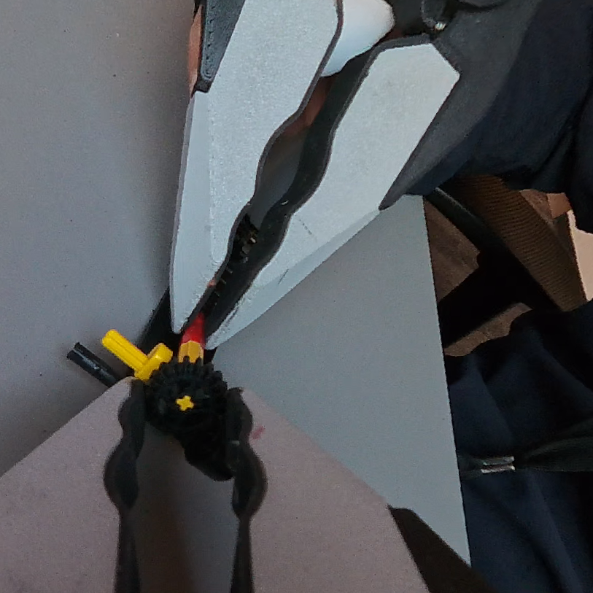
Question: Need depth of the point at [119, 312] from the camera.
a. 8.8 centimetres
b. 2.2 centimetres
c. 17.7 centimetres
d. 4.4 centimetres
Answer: c. 17.7 centimetres

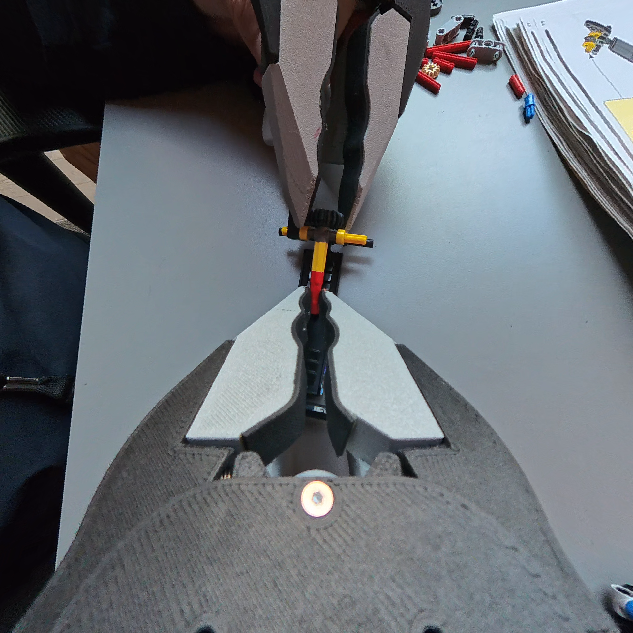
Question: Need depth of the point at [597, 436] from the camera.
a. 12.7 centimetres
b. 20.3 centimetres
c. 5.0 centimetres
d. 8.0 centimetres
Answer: a. 12.7 centimetres

